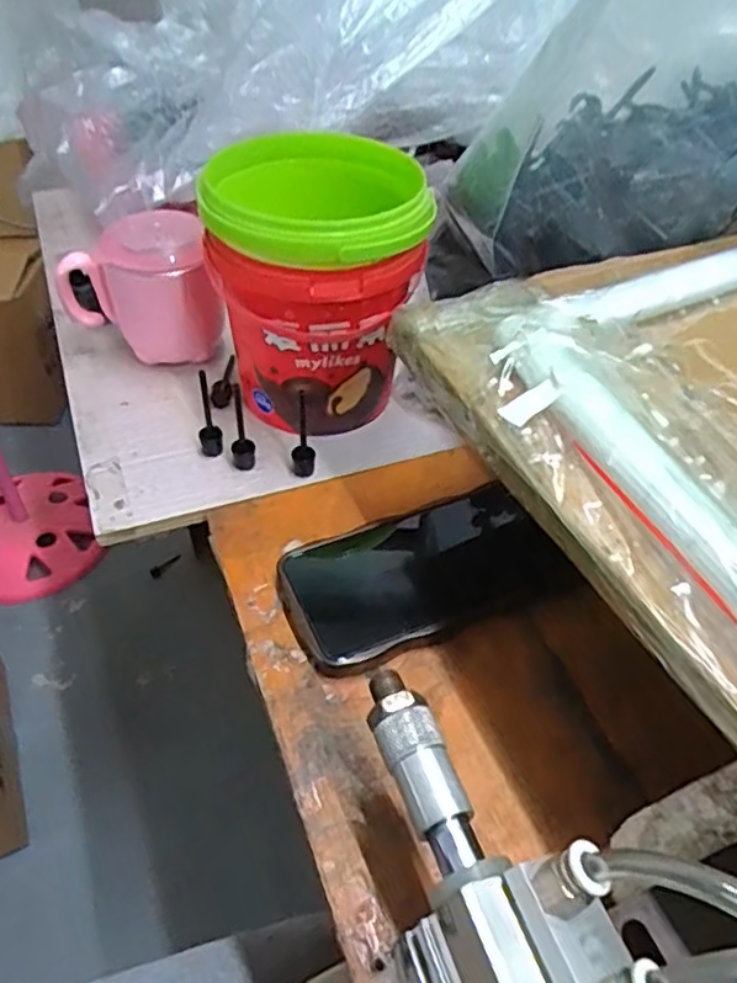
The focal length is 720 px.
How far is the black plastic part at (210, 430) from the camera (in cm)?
45.2
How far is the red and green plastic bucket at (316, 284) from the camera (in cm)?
46.7
